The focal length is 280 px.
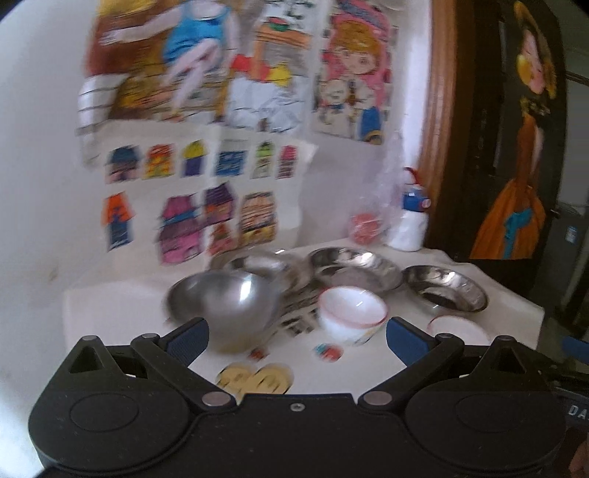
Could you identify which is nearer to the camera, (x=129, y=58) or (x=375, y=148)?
(x=129, y=58)

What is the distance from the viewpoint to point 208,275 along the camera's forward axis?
0.30 metres

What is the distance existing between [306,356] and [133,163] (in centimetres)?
32.7

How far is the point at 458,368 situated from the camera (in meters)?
0.08

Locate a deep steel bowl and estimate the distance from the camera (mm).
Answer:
[225,305], 301 mm

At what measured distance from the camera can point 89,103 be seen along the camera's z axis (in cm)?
23.6

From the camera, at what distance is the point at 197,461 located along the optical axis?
0.04 m

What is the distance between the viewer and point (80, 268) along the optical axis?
299mm

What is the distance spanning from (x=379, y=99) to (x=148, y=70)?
0.54 metres

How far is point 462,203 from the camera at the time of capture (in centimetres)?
78.3

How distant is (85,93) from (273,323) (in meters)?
0.37

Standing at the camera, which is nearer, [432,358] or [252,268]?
[432,358]

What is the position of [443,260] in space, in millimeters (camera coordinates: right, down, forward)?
(346, 17, 583)

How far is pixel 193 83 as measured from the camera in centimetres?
32.1

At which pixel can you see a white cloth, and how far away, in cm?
(122, 313), 28.1 cm

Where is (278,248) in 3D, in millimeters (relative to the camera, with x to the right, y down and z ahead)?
(-34, -11, 528)

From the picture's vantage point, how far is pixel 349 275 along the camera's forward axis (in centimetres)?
44.4

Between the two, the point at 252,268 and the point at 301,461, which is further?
the point at 252,268

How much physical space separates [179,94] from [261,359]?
0.36 meters
